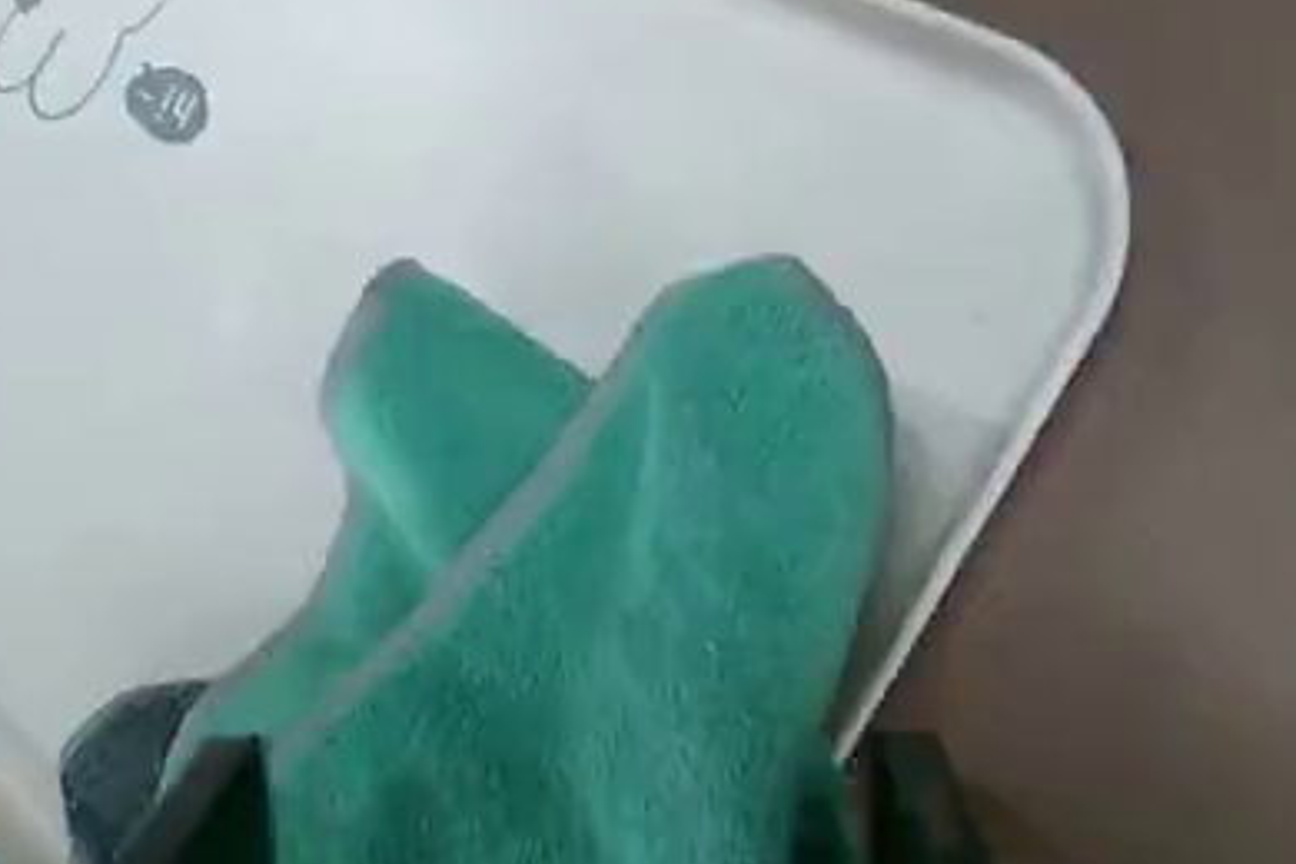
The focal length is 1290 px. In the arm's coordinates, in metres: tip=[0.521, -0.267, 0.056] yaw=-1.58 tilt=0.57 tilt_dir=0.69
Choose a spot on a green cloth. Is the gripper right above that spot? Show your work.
Green cloth: pixel (613, 636)
Spot straight below the gripper: (578, 762)
Gap right in the image ≈ 0.002 m
Gap up in the image ≈ 0.015 m
Image right, in the arm's axes = (cos(yaw), sin(yaw)) = (cos(-1.58), sin(-1.58)) = (-0.009, -1.000)
Image up, in the arm's axes = (-sin(yaw), cos(yaw)) = (1.000, -0.009)
Move = gap right × image right + gap up × image up = 0.002 × (-0.009, -1.000) + 0.015 × (1.000, -0.009) = (0.015, -0.002) m
Target = tip + move = (0.521, -0.267) + (0.015, -0.002) = (0.536, -0.269) m
Distance to move = √(0.015² + (-0.002)²) = 0.015 m
Lined up (within 0.02 m)? 0.015 < 0.02, so yes
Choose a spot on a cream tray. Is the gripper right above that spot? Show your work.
Cream tray: pixel (250, 174)
Spot straight below the gripper: (578, 762)
Gap right in the image ≈ -0.103 m
Gap up in the image ≈ 0.116 m
Image right, in the arm's axes = (cos(yaw), sin(yaw)) = (cos(-1.58), sin(-1.58)) = (-0.009, -1.000)
Image up, in the arm's axes = (-sin(yaw), cos(yaw)) = (1.000, -0.009)
Move = gap right × image right + gap up × image up = -0.103 × (-0.009, -1.000) + 0.116 × (1.000, -0.009) = (0.117, 0.102) m
Target = tip + move = (0.521, -0.267) + (0.117, 0.102) = (0.638, -0.165) m
Distance to move = √(0.117² + 0.102²) = 0.155 m
Lined up (within 0.02 m)? 0.155 ≥ 0.02, so no
